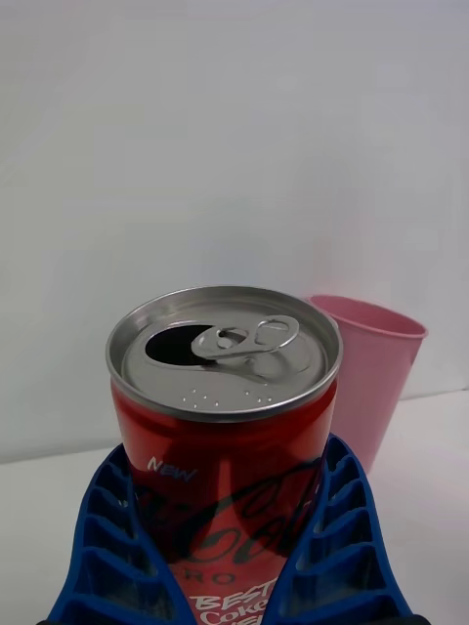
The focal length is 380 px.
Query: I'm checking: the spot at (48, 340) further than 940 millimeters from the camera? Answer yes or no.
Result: No.
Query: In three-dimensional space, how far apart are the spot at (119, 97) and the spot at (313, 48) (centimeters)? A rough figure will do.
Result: Straight line: 24 centimeters.
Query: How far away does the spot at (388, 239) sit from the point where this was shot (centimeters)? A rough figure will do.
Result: I'd say 61 centimeters.
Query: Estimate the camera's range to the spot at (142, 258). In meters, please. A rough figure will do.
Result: Approximately 0.44 meters.
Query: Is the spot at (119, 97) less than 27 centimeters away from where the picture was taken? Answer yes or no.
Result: No.
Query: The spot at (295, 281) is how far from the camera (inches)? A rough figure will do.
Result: Looks like 22 inches.
